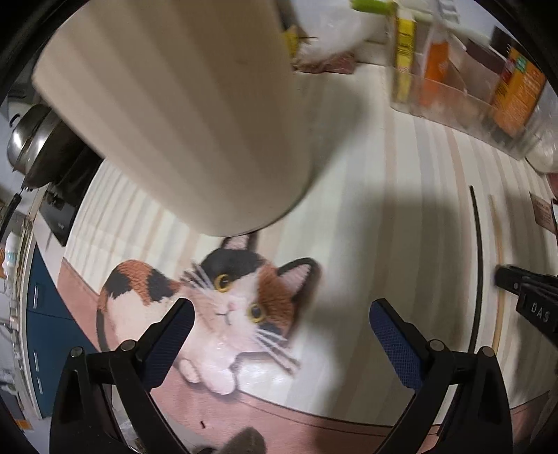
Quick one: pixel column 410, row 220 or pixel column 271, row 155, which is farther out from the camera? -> pixel column 410, row 220
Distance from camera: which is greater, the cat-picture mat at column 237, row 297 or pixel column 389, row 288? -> cat-picture mat at column 237, row 297
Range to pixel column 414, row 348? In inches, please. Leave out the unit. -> 2.4
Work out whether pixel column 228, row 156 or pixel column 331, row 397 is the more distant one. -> pixel column 331, row 397
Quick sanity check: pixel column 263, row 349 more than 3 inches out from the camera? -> Yep.
